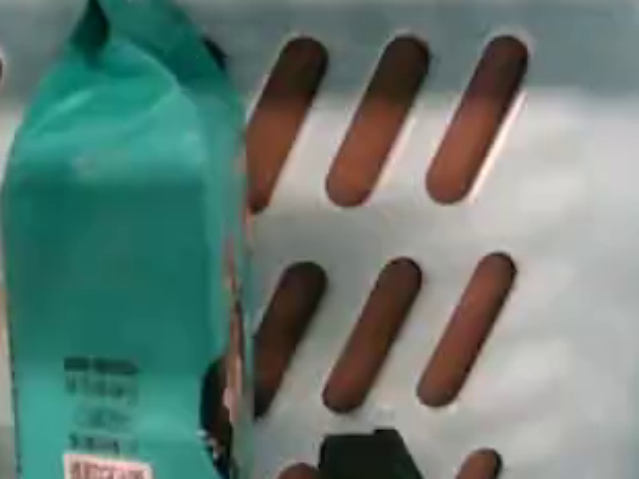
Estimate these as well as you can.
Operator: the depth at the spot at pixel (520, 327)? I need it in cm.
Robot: 19.0 centimetres
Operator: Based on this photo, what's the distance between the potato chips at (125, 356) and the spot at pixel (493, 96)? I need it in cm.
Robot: 9.8 centimetres
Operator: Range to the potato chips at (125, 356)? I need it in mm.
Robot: 121 millimetres
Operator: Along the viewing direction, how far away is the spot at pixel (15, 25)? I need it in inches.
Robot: 5.8 inches
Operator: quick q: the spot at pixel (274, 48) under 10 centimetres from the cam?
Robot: no
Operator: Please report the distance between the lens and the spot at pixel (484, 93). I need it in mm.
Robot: 174 millimetres
